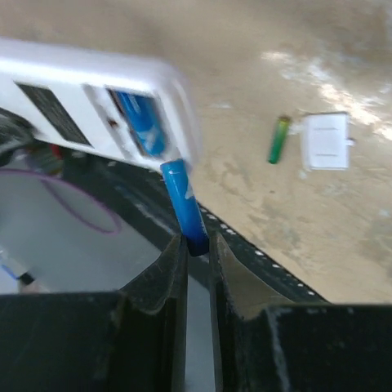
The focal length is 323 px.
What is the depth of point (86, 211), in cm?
49.9
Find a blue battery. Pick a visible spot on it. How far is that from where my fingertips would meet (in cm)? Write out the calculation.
Where the fingertips would meet: at (199, 239), depth: about 14.9 cm
Blue battery: at (183, 206), depth: about 13.2 cm
Forward = object depth - fingertip depth = 13.2 - 14.9 = -1.7 cm
Right of the fingertips: about -0.6 cm
Down from the fingertips: about -1.6 cm
Total distance = sqrt(forward^2 + right^2 + down^2) = sqrt((-1.7)^2 + (-0.6)^2 + (-1.6)^2) = 2.4 cm
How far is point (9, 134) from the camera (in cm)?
15.3
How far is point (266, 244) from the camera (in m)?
0.360
